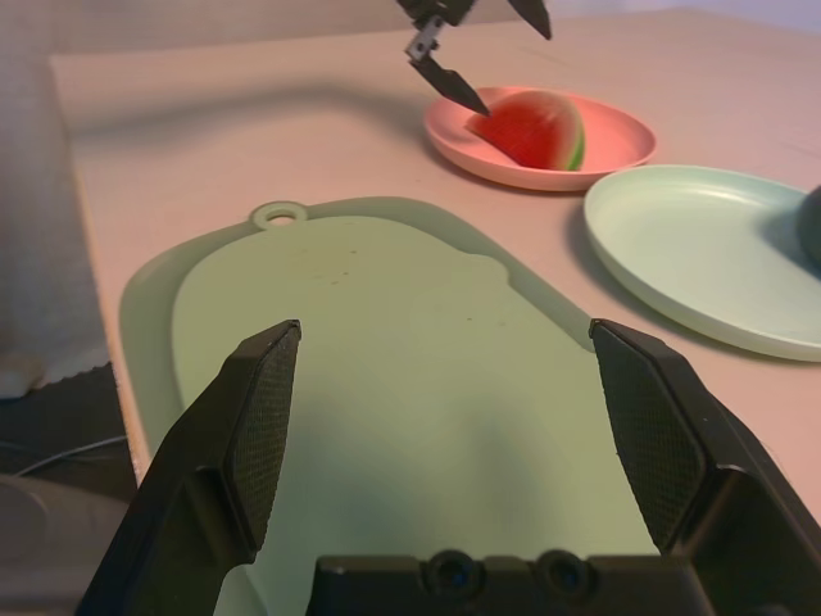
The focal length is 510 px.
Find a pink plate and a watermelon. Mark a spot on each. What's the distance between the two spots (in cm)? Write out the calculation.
Pink plate: at (620, 140), depth ≈ 44.2 cm
Watermelon: at (534, 125), depth ≈ 42.7 cm
Difference across the image ≈ 8.0 cm
Depth difference = 44.2 − 42.7 = 1.5 cm
Distance = √(difference across the image² + depth difference²) = √(8.0² + 1.5²) = 8.1 cm
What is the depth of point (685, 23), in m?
0.836
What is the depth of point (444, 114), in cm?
46.2
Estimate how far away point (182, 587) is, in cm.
7.3
